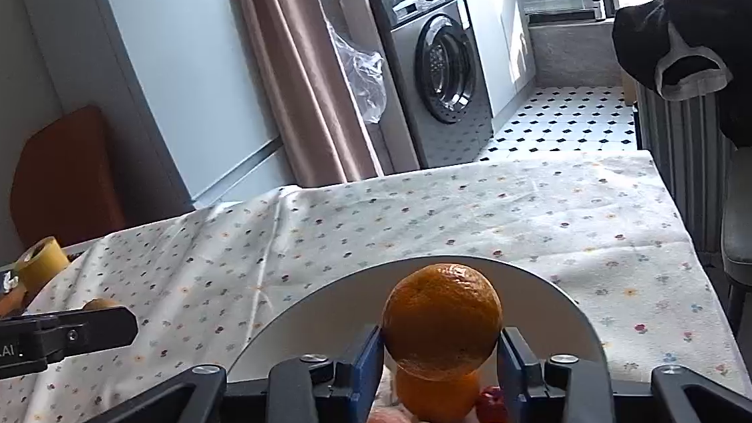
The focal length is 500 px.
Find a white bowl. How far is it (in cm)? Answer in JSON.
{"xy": [322, 323], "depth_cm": 29.8}
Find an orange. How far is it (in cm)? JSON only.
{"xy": [441, 323], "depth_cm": 12.9}
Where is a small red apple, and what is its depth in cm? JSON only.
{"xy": [486, 411], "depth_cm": 22.1}
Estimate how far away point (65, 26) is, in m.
0.906
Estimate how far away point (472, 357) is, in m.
0.131
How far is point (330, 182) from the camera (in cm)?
134.3
